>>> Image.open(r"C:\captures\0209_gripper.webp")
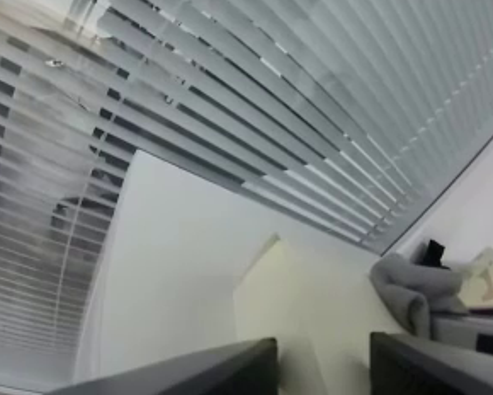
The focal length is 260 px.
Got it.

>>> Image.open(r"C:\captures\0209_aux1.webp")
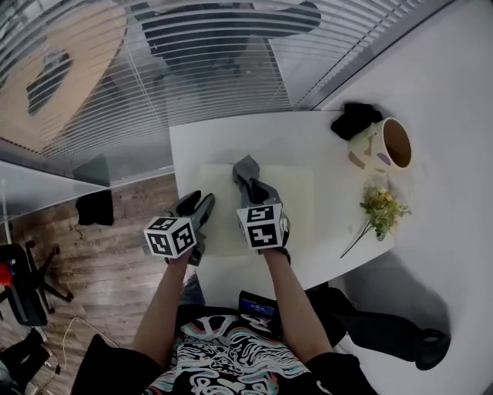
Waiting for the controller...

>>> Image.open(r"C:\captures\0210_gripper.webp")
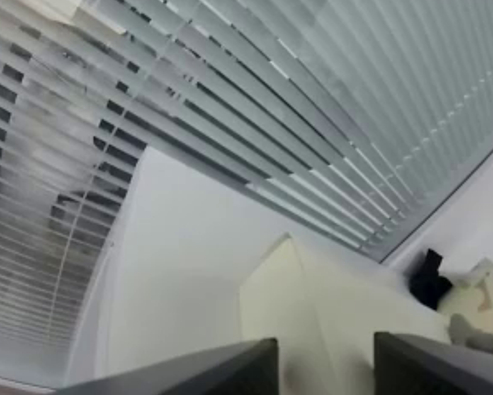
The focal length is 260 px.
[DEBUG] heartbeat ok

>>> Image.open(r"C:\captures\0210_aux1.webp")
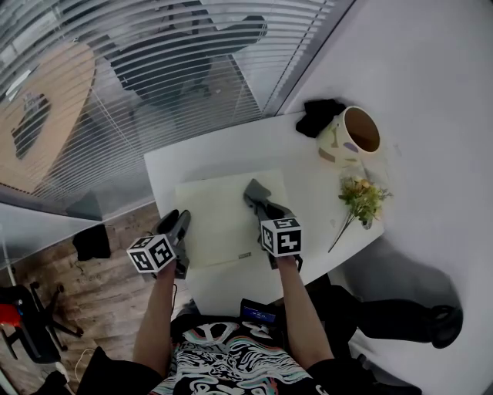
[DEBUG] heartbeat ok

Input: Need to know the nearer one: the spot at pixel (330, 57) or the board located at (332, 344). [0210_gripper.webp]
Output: the board located at (332, 344)
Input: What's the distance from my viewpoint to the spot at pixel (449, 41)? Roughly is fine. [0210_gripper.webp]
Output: ~27 centimetres
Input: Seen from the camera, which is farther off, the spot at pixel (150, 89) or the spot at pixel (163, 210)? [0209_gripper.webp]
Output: the spot at pixel (150, 89)
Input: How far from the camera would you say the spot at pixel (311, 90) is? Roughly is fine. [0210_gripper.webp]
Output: ~29 centimetres
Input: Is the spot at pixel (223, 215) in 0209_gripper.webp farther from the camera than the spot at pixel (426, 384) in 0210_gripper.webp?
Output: yes
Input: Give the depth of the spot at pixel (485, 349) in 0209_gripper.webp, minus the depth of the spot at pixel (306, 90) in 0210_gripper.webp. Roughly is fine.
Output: -20 centimetres
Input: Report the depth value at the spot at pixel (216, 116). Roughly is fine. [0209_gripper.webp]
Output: ~29 centimetres
